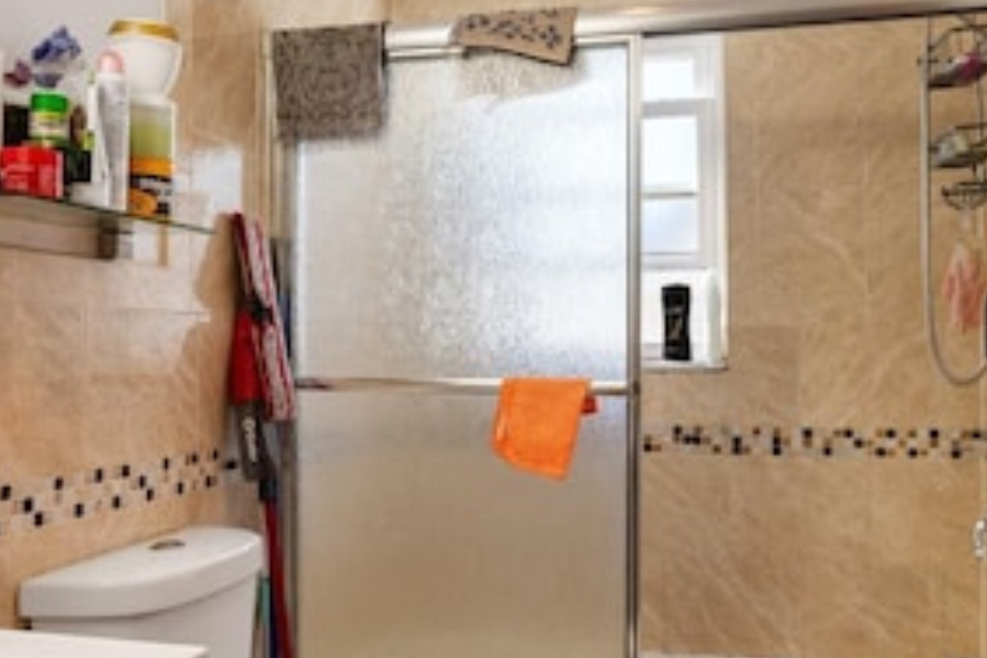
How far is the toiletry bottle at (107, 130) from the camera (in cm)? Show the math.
Endpoints: (110, 48), (110, 210)
Physical span ≈ 24.0 cm
Span in pixels = 210 - 48 = 162 px
Focal length ≈ 1100 px
Distance from the camera = focal length × physical span / span in pixels = 1100 × 24.0 / 162 = 163.0 cm
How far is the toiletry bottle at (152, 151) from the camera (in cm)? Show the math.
Endpoints: (152, 99), (152, 215)
Physical span ≈ 18.5 cm
Span in pixels = 215 - 99 = 116 px
Distance from the camera = focal length × physical span / span in pixels = 1100 × 18.5 / 116 = 175.4 cm
